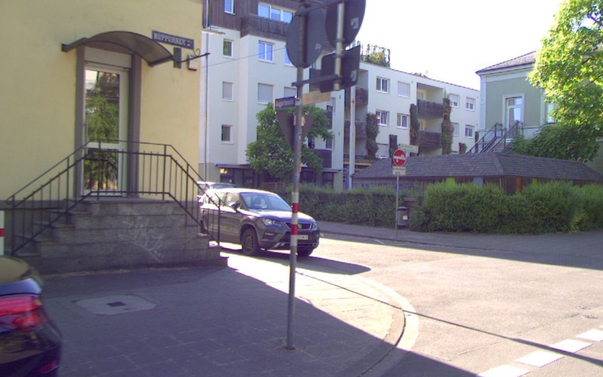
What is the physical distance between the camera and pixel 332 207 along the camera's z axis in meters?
26.0

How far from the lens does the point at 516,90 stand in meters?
38.3

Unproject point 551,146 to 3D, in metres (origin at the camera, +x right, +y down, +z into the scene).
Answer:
(12.87, -2.05, 28.99)

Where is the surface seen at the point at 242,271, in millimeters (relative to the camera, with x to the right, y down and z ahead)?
(-974, 1317, 9044)

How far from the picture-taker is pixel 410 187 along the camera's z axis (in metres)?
22.5

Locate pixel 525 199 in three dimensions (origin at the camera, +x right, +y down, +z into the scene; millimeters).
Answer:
(8083, 411, 20277)

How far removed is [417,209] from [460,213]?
5.73 ft

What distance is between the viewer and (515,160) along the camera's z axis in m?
21.9

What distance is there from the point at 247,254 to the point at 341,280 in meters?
3.80

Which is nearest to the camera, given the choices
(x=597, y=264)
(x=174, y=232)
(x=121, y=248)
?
(x=121, y=248)

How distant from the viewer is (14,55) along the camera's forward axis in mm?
8604

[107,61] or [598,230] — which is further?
[598,230]

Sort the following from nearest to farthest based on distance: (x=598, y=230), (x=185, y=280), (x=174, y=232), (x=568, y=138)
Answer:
(x=185, y=280)
(x=174, y=232)
(x=598, y=230)
(x=568, y=138)

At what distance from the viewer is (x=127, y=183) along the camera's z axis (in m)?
10.0

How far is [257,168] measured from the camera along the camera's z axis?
105 feet

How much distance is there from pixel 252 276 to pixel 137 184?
3011 mm

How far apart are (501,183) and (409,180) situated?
4591 millimetres

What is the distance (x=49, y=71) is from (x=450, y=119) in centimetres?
5019

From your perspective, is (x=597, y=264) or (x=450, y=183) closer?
(x=597, y=264)

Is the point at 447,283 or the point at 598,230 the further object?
the point at 598,230

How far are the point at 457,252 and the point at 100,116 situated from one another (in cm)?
973

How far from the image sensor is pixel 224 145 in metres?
37.3

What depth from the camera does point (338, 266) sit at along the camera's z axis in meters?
11.5
